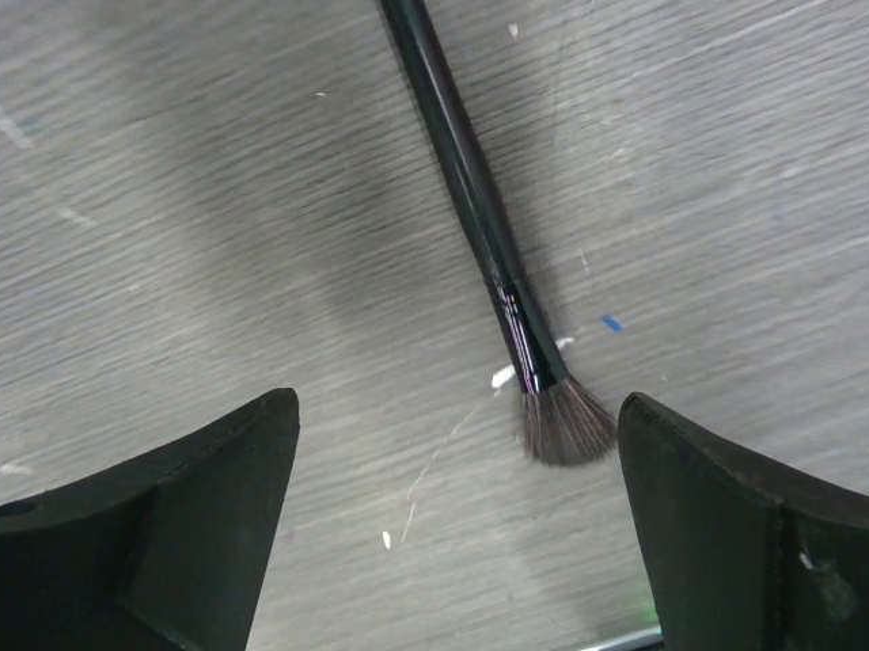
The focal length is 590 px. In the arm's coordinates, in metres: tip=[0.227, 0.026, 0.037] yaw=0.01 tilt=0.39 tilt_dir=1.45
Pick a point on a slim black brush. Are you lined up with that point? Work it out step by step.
Slim black brush: pixel (570, 430)
Spot straight below the gripper: (449, 344)
Error right in the picture ≈ 0.039 m
Error up in the picture ≈ -0.033 m
Picture right, in the arm's axes = (cos(yaw), sin(yaw)) = (cos(0.01), sin(0.01)) = (1.000, 0.010)
Picture up, in the arm's axes = (-sin(yaw), cos(yaw)) = (-0.010, 1.000)
Move = error right * picture right + error up * picture up = 0.039 * (1.000, 0.010) + (-0.033) * (-0.010, 1.000) = (0.039, -0.033) m
Target = tip + move = (0.227, 0.026) + (0.039, -0.033) = (0.266, -0.007) m
Length of the move = sqrt(0.039^2 + (-0.033)^2) = 0.051 m
Lined up (within 0.02 m)? 0.051 >= 0.02, so no
